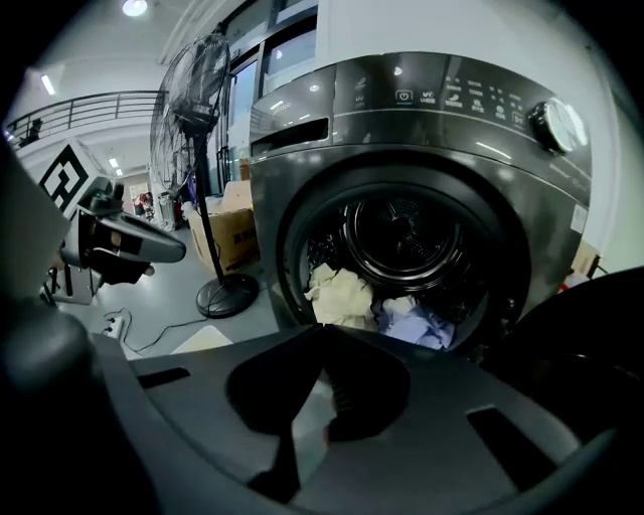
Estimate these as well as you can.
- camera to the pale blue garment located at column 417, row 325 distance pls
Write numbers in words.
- Two hundred fifty-two millimetres.
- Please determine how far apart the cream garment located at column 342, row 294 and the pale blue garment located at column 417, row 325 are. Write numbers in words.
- One hundred sixty-four millimetres.
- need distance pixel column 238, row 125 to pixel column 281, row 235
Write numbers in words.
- Two thousand two hundred ninety-three millimetres.
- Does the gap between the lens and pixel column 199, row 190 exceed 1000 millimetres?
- No.
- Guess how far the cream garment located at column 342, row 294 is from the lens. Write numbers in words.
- Three hundred seventeen millimetres.
